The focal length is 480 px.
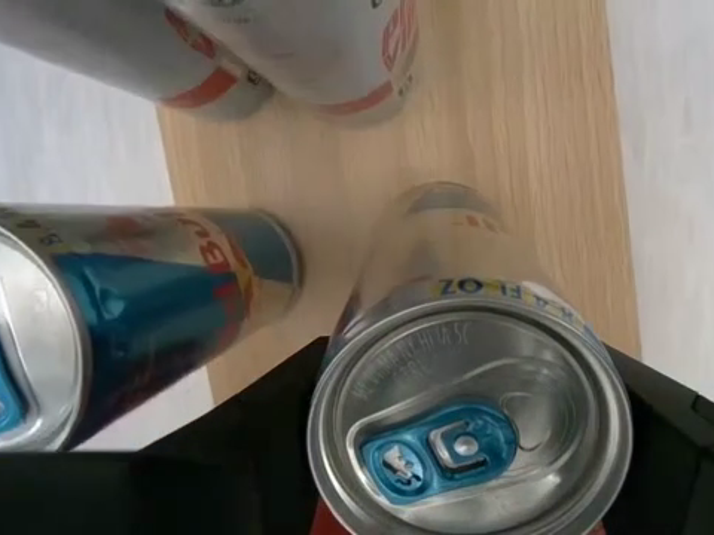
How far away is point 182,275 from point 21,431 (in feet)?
0.140

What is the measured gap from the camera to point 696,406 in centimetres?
6.7

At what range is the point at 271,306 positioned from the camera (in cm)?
17.4

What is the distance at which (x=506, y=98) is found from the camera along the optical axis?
19.3 cm

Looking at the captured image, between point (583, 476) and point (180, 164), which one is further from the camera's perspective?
point (180, 164)

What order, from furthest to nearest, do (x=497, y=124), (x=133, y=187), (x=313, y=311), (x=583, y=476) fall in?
1. (x=133, y=187)
2. (x=313, y=311)
3. (x=497, y=124)
4. (x=583, y=476)

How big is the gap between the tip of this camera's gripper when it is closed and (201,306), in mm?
60

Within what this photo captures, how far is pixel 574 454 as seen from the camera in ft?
0.237

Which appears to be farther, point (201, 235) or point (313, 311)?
point (313, 311)

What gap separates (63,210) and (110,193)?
0.621 ft

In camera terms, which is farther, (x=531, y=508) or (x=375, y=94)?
(x=375, y=94)

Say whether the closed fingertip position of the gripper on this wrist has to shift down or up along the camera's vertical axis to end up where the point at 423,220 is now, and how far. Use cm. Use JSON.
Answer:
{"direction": "up", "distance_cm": 3.3}

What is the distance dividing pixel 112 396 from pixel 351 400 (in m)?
0.050

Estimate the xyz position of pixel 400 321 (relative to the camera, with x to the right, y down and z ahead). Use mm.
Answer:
(7, 8, 72)

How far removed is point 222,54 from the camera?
16.0 centimetres

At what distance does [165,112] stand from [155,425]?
6.90 inches

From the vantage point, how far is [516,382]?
71 millimetres

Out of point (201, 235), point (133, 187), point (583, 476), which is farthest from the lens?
point (133, 187)

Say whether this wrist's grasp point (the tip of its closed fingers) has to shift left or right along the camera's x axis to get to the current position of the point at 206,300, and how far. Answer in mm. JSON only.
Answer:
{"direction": "left", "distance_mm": 57}

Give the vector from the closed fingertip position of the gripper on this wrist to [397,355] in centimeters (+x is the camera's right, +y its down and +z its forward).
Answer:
(-1.3, -0.7, -3.5)

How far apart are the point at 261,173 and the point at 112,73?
7.9 cm

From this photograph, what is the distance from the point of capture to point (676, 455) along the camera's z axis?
59 mm

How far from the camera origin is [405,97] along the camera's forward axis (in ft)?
0.613

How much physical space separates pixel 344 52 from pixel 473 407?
9.1 centimetres

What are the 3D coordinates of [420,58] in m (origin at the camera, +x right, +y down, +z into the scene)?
(0.026, -0.086, 0.198)

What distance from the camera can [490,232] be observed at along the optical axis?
0.374 ft

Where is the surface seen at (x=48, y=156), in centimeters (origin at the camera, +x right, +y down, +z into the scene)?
(-17.0, -6.1, 27.9)
